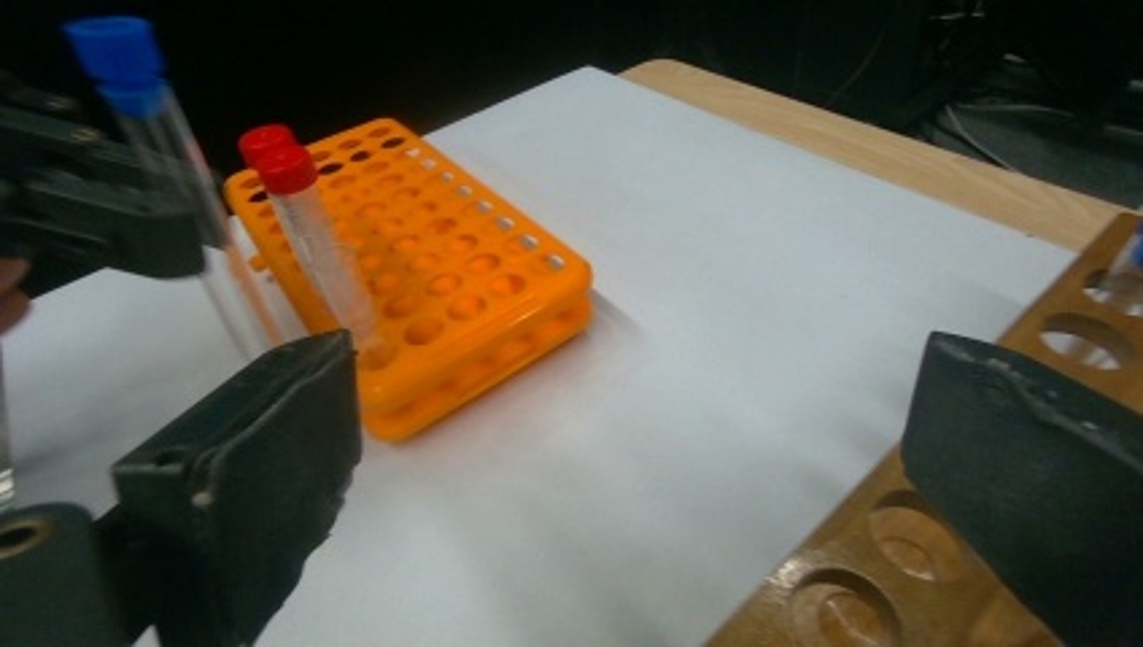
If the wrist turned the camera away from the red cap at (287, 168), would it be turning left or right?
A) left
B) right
B) right
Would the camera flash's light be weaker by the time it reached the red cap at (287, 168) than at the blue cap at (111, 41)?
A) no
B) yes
B) yes
